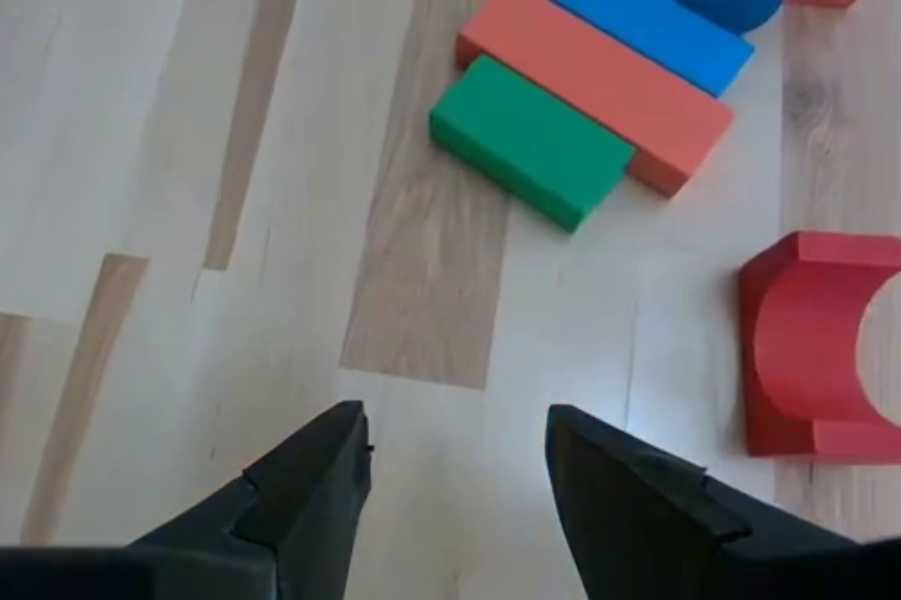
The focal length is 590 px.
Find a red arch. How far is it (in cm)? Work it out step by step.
Pixel: (811, 281)
Endpoints: (827, 234), (838, 460)
Size in pixels = √((838 - 827)² + (460 - 234)²) = 226 px
Actual size ≈ 5.9 cm
Distance = focal length × actual size / size in pixels = 590 × 5.9 / 226 = 15.4 cm
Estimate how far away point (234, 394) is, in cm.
18.3
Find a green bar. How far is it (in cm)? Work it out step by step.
Pixel: (504, 124)
Endpoints: (451, 88), (606, 193)
Size in pixels = √((606 - 451)² + (193 - 88)²) = 187 px
Actual size ≈ 6.0 cm
Distance = focal length × actual size / size in pixels = 590 × 6.0 / 187 = 18.9 cm
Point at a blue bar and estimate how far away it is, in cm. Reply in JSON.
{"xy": [704, 52], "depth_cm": 18.8}
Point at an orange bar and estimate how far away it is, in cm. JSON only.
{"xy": [664, 115], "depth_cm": 18.3}
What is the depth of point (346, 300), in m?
0.188
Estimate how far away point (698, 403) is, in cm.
17.5
